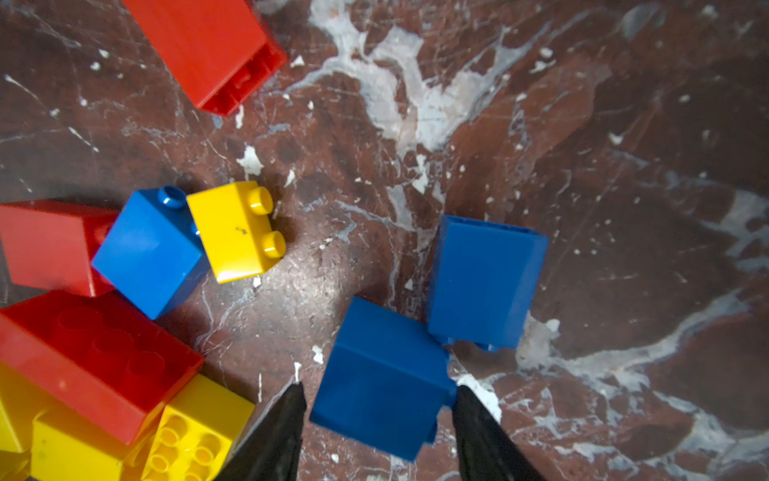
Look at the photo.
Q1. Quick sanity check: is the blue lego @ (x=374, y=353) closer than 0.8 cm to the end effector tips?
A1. no

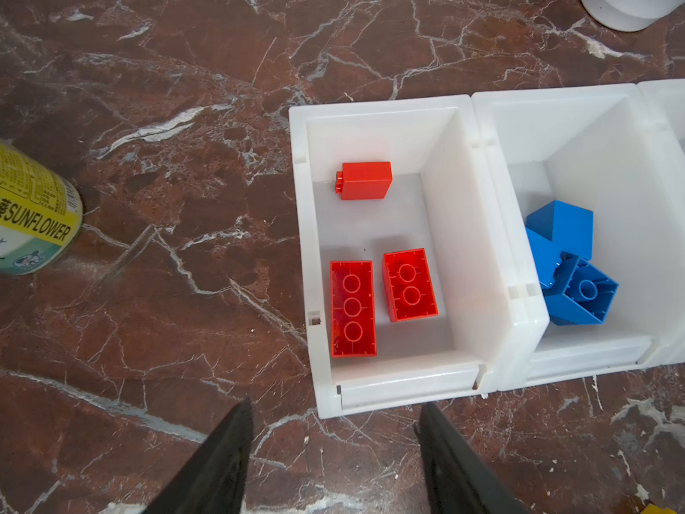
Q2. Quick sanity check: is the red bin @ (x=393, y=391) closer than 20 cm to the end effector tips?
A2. yes

